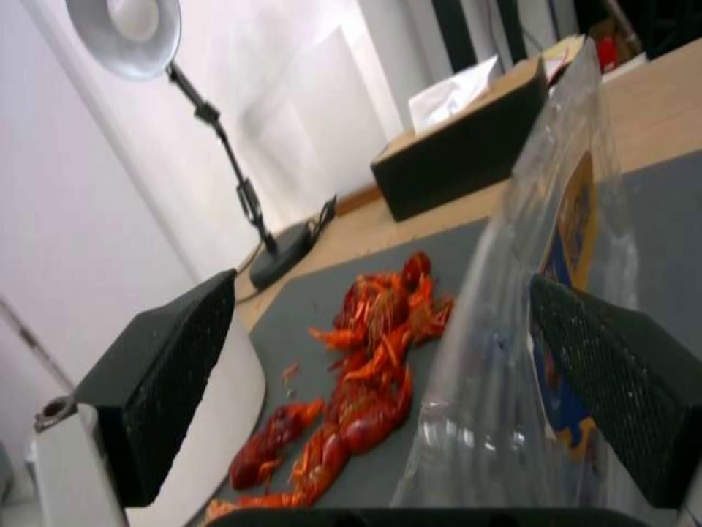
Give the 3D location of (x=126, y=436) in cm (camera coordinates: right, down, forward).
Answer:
(-4.4, 2.5, 6.9)

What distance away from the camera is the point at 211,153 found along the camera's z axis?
33.87 inches

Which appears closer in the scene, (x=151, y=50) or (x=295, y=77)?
(x=151, y=50)

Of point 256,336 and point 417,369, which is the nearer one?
point 417,369

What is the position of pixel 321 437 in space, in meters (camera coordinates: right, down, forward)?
(-0.023, 0.099, 0.269)

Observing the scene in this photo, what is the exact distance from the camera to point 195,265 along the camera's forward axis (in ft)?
3.705

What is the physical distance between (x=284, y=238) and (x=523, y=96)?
1.594ft

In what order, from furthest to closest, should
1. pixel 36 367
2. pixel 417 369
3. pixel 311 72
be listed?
pixel 36 367 → pixel 311 72 → pixel 417 369

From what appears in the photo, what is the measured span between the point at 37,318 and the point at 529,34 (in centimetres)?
172.7

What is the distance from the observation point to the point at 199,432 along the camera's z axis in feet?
1.031

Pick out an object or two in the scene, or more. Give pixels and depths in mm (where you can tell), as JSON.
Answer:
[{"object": "desk lamp", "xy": [131, 25], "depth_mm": 447}, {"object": "clear lid", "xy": [486, 366]}, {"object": "crayfish", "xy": [366, 365], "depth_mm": 290}, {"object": "black tissue box", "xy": [461, 157], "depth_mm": 451}]

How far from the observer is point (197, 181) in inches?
36.77

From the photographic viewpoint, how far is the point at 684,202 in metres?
0.264

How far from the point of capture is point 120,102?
981 mm

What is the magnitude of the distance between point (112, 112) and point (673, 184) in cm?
123.7

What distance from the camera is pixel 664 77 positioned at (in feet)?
1.312

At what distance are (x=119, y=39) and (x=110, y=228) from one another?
0.771 meters

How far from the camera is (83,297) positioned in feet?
3.298
